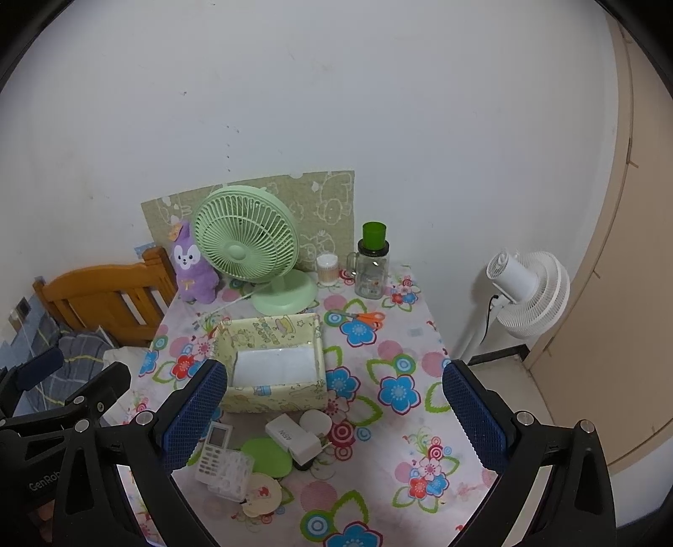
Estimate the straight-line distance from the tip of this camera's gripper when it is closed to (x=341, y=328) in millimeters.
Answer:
450

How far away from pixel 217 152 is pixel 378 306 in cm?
54.8

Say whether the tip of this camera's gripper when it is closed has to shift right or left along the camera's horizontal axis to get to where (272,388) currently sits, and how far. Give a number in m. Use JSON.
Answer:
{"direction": "left", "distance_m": 0.094}

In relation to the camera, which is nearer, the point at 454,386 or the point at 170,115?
the point at 454,386

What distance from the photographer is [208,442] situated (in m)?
0.354

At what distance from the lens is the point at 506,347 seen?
122.3 centimetres

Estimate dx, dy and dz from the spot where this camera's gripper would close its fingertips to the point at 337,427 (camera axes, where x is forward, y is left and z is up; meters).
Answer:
(0.272, -0.004, -0.203)

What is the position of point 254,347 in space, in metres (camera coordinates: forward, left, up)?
(0.512, 0.167, -0.124)

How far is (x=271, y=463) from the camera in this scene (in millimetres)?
344

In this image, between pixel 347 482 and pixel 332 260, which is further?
pixel 332 260

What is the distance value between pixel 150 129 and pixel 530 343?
1897mm

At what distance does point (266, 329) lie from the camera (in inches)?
19.17

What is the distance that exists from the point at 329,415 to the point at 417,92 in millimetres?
708

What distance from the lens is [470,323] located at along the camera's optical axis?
0.993 meters

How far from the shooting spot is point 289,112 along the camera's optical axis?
18.72 inches

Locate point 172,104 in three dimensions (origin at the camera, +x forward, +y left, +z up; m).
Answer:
(0.407, 0.386, 0.436)

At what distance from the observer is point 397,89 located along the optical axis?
0.449 meters

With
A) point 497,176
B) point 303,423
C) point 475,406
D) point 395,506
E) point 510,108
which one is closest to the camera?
point 475,406

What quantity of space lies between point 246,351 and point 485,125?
809 mm

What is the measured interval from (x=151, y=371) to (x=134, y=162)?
0.543 m

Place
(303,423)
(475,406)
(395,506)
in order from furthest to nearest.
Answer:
(303,423) → (395,506) → (475,406)

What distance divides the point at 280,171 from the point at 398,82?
35.5cm

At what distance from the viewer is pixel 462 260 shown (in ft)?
2.556

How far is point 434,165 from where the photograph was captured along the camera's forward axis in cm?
57.8

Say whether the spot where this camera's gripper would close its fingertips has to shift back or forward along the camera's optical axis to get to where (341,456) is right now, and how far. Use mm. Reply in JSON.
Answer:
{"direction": "forward", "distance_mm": 230}

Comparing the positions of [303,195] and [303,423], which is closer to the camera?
[303,423]

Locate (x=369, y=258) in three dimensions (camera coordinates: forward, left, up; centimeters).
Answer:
(57.3, -7.8, 6.5)
